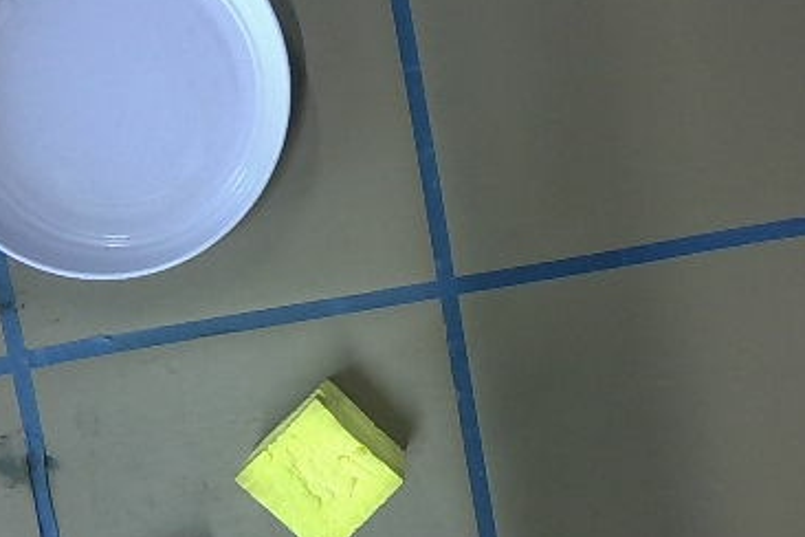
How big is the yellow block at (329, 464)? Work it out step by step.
Real span ~ 6.6 cm
Opposite edges: (278, 516), (371, 423)
Span in pixels = sqrt((371 - 278)**2 + (516 - 423)**2) = 132 px
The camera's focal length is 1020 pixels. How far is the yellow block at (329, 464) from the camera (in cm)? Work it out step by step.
Depth = focal length * real span / span in pixels = 1020 * 6.6 / 132 = 51.0 cm
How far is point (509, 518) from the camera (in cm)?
57.1
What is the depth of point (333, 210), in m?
0.56
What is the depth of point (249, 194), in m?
0.54
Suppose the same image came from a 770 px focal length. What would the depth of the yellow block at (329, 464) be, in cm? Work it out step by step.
Depth = focal length * real span / span in pixels = 770 * 6.6 / 132 = 38.5 cm
